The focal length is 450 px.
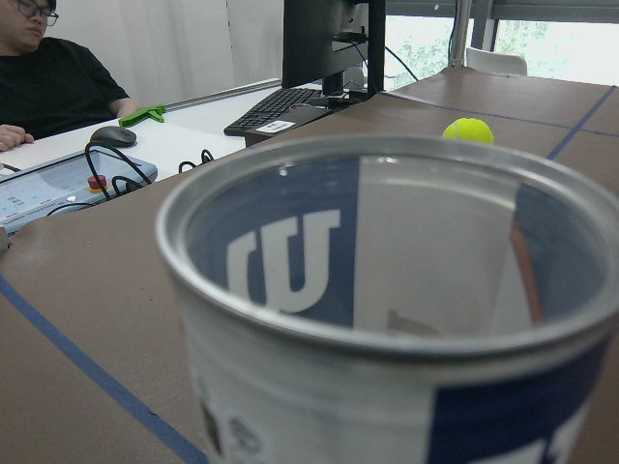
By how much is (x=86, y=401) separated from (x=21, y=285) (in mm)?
176

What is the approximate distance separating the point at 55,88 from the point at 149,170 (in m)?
0.820

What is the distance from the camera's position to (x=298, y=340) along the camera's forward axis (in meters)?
0.103

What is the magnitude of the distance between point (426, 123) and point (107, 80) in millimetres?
1228

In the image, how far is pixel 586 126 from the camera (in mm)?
779

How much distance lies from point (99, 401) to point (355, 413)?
0.256m

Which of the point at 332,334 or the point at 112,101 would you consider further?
the point at 112,101

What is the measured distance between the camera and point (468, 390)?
0.105m

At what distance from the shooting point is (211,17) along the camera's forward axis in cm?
216.4

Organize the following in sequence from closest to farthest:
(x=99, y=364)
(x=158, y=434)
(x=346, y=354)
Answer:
(x=346, y=354)
(x=158, y=434)
(x=99, y=364)

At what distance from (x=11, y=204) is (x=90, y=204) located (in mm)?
174

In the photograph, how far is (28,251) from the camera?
462mm

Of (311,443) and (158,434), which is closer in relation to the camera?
(311,443)

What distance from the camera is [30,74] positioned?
1.359 m

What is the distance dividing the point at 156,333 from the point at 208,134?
837 mm

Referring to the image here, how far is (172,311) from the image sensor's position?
0.377 metres

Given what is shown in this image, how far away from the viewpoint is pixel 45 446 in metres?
0.271

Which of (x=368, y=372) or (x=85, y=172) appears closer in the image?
(x=368, y=372)

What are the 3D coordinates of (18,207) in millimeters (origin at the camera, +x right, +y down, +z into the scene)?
(-472, -43, 727)

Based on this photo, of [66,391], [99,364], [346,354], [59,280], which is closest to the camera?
[346,354]

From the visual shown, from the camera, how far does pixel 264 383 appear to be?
11.3cm

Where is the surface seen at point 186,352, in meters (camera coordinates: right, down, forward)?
(-0.093, 0.089, 0.336)

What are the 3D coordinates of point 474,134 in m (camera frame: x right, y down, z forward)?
(0.218, -0.131, 0.593)
